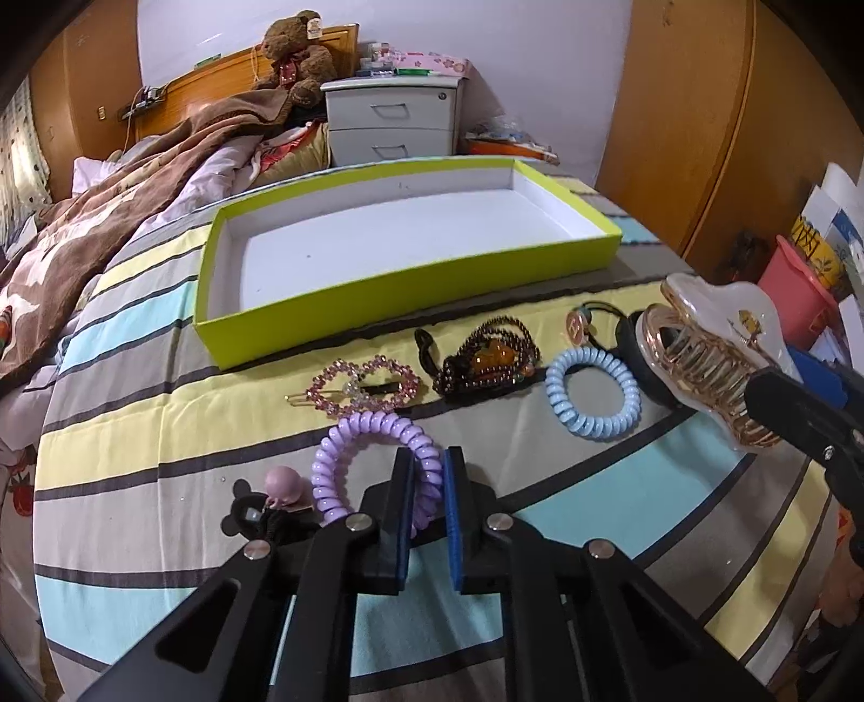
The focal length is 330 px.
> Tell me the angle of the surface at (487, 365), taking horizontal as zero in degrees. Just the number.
7
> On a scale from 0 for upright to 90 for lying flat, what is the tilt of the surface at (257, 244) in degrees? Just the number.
89
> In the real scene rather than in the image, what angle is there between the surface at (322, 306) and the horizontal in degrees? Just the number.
87
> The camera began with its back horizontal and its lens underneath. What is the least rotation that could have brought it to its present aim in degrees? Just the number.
40
